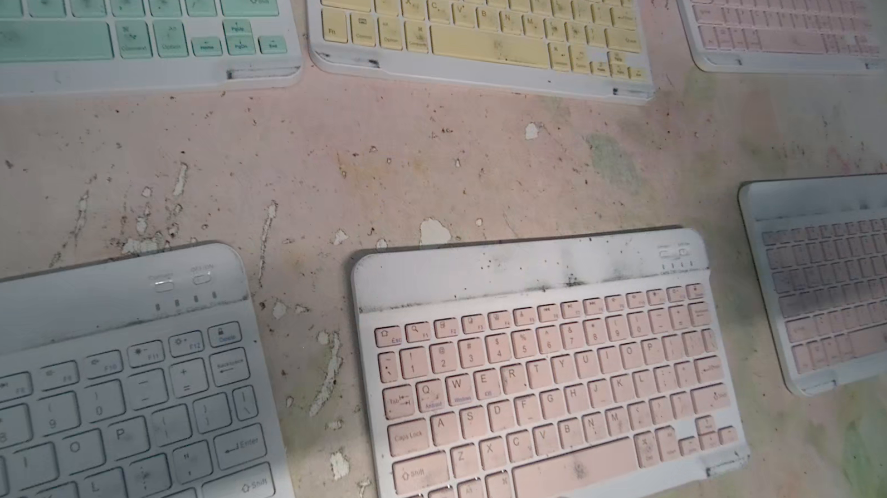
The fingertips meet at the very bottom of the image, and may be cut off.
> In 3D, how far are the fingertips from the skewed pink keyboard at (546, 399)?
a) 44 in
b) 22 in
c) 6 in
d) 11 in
c
